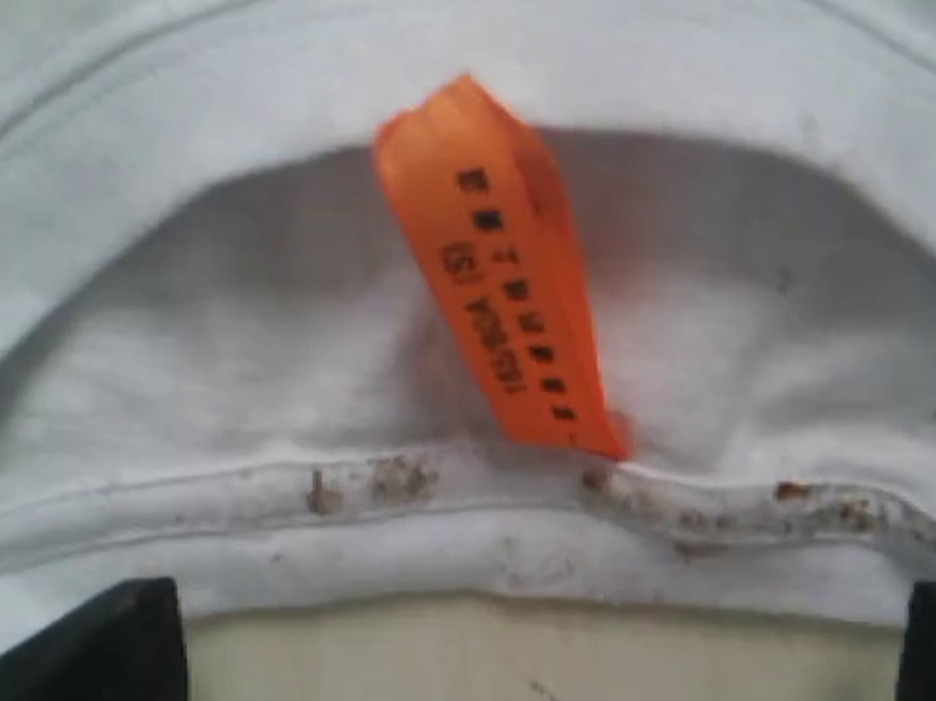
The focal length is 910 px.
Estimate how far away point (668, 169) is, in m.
0.109
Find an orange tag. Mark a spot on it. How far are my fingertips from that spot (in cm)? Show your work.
Where the fingertips would meet: pixel (553, 645), depth ≈ 12.0 cm
Orange tag: pixel (507, 278), depth ≈ 10.1 cm
Ahead = object depth - fingertip depth = 10.1 - 12.0 = -1.9 cm
Right of the fingertips ≈ -0.5 cm
Down from the fingertips ≈ -4.6 cm
Total distance = sqrt(ahead^2 + right^2 + down^2) = sqrt((-1.9)^2 + (-0.5)^2 + (-4.6)^2) = 5.0 cm
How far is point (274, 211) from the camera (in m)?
0.108
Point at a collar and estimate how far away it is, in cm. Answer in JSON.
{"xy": [507, 516], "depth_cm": 12.7}
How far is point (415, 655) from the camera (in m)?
0.144
